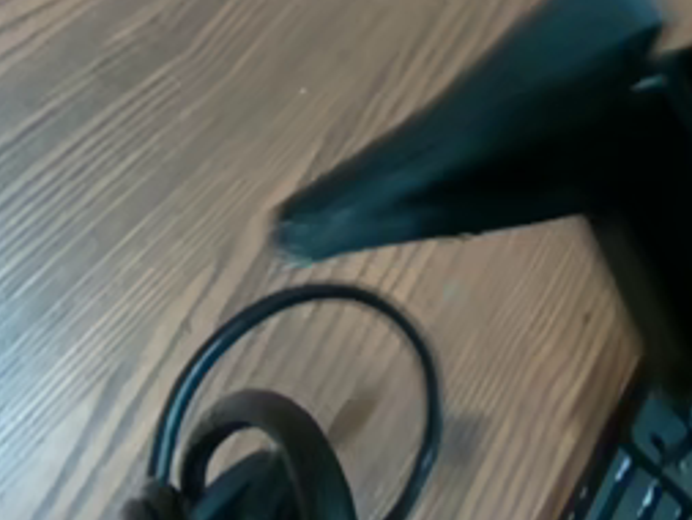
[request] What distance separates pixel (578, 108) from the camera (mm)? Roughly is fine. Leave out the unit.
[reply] 168
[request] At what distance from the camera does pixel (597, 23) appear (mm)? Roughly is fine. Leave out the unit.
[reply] 156
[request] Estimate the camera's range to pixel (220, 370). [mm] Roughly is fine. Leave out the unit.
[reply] 368
